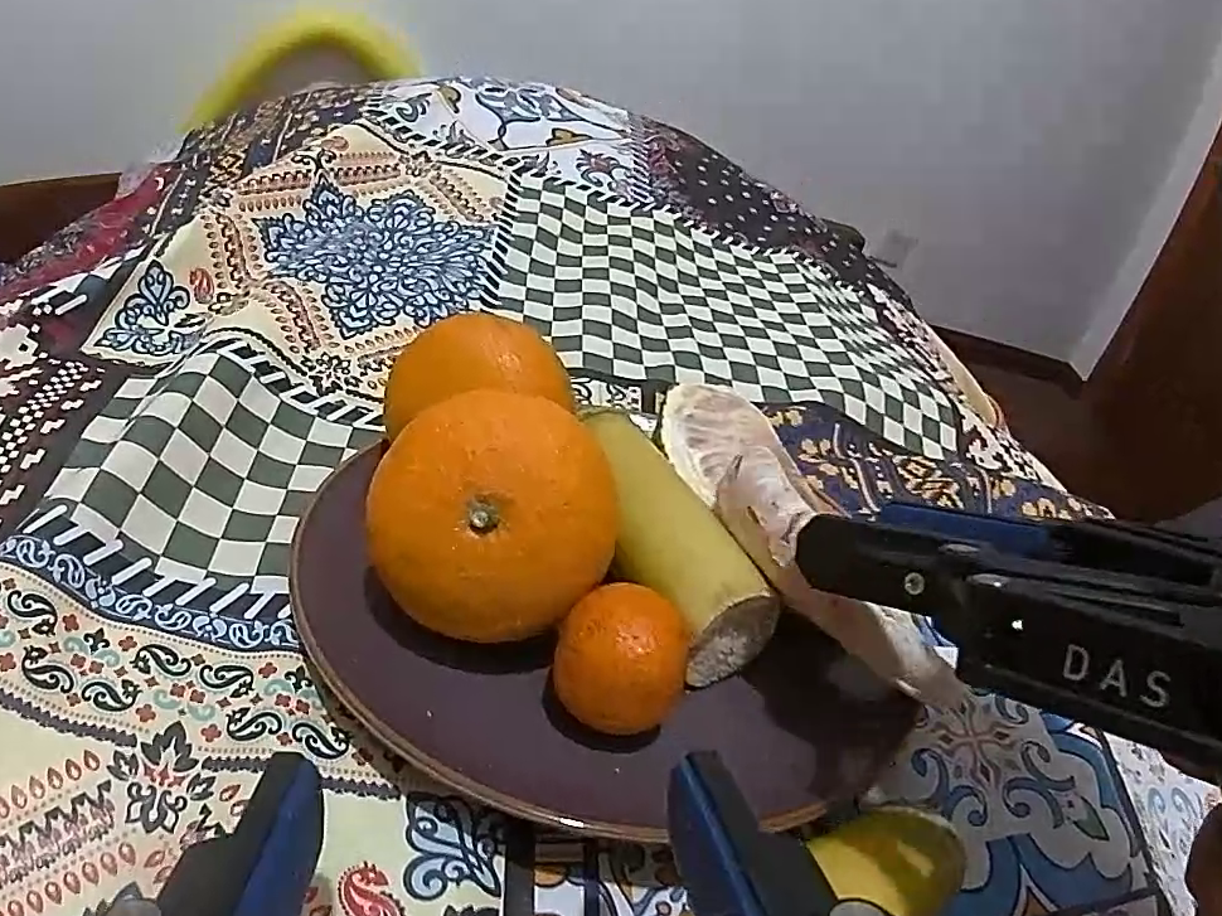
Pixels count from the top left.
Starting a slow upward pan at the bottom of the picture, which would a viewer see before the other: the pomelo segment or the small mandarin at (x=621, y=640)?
the small mandarin
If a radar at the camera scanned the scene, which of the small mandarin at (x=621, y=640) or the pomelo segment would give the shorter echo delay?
the small mandarin
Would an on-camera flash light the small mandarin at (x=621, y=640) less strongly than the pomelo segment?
no
